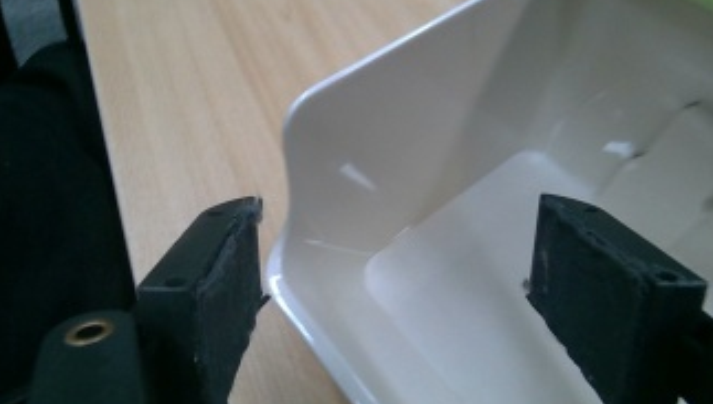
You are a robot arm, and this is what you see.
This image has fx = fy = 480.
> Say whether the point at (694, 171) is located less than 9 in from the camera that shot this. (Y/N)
Y.
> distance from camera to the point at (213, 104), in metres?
0.270
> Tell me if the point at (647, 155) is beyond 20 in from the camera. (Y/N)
N.
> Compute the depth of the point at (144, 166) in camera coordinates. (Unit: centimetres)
24.6
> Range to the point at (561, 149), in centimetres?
23.3
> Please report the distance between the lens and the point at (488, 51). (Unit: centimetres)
16.2
